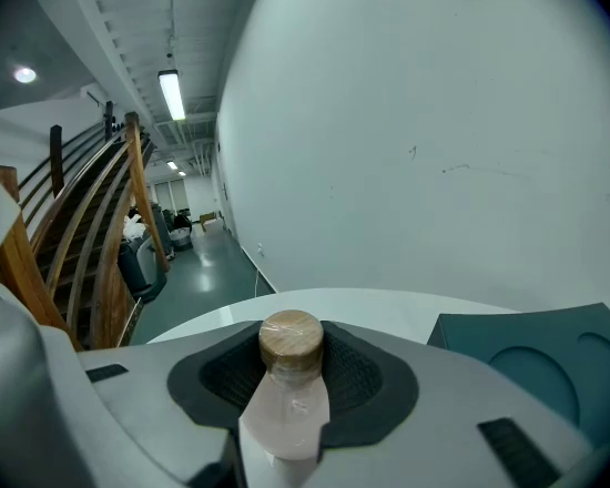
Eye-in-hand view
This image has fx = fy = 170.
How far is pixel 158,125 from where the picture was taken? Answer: About 203 centimetres.
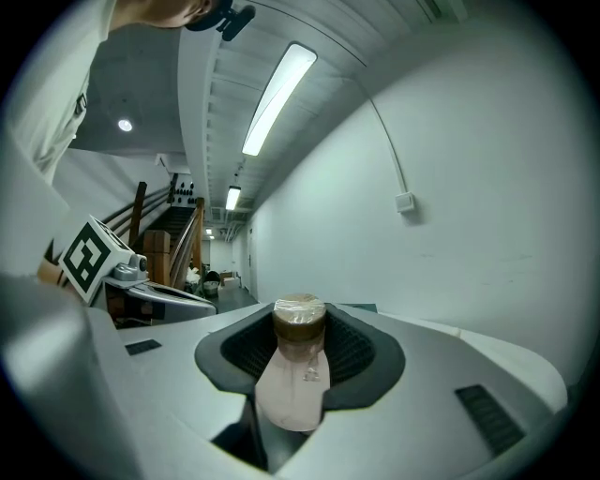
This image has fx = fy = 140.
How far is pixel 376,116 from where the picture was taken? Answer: About 69 centimetres.
